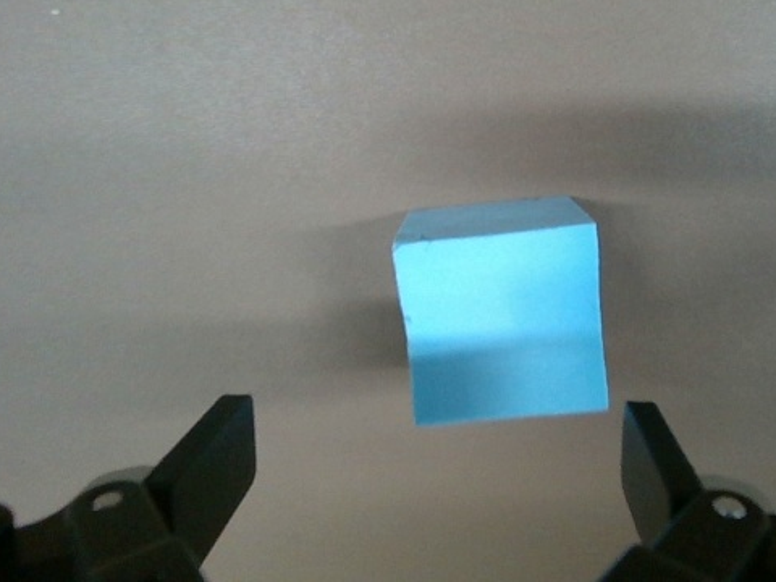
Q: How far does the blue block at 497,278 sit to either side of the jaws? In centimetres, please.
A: 1.6 right
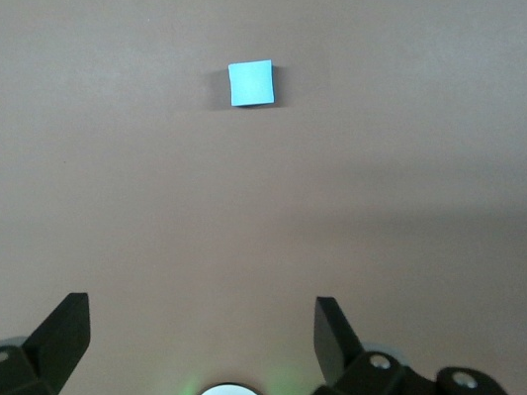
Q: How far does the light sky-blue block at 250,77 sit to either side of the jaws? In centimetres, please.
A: 4.4 right
